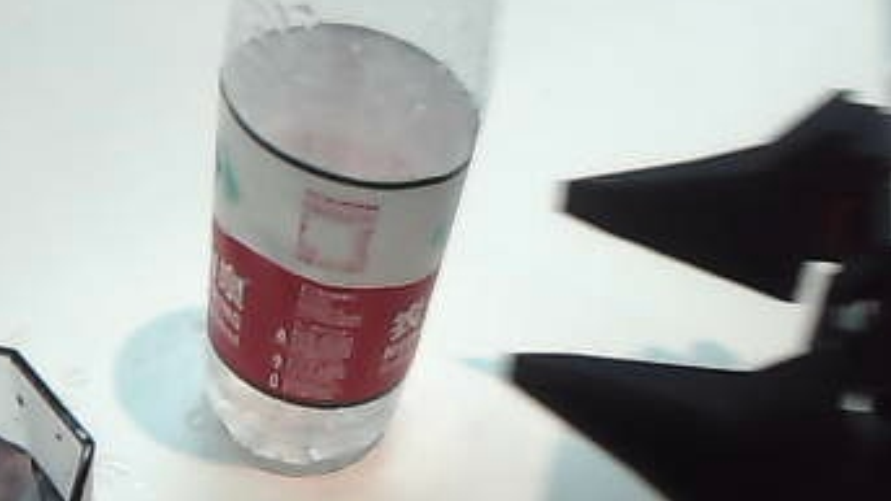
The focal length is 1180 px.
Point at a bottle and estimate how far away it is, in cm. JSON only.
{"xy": [354, 71], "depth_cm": 26.9}
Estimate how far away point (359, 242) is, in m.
0.303
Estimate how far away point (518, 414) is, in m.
0.417
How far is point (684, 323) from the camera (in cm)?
46.0
